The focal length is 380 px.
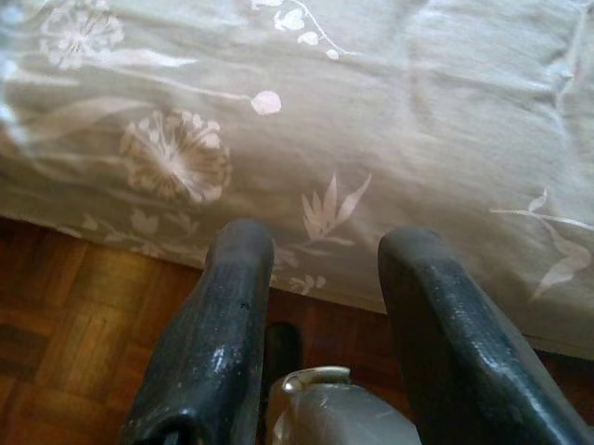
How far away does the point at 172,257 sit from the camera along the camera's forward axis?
1.287ft

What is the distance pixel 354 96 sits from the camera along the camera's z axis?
0.886 ft

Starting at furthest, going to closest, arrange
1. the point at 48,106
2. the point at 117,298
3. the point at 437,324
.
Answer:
1. the point at 117,298
2. the point at 48,106
3. the point at 437,324

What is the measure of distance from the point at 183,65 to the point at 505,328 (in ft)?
0.888

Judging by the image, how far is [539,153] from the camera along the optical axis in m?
0.273

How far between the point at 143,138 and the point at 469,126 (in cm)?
24.0

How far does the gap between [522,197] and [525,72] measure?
10.3 cm

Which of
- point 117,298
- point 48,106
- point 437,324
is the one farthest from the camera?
point 117,298

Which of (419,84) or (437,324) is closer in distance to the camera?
(437,324)

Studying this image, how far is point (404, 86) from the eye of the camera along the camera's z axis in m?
0.275

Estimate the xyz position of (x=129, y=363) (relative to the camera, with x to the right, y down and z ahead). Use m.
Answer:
(-0.284, 0.240, 0.634)

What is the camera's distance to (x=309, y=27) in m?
0.278

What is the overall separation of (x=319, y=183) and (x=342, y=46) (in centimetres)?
10.6

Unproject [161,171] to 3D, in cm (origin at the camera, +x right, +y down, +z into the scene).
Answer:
(-9.9, -3.9, 27.6)

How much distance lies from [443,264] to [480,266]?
0.787 ft

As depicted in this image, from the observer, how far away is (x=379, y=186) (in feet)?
0.877

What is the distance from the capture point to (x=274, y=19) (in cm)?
27.8

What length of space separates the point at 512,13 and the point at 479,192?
0.159m

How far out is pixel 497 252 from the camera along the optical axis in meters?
0.277

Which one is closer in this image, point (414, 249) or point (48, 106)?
point (414, 249)

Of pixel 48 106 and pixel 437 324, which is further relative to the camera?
pixel 48 106

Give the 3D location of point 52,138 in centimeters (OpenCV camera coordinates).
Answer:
(-17.7, -6.3, 26.9)

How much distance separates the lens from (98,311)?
2.129 ft
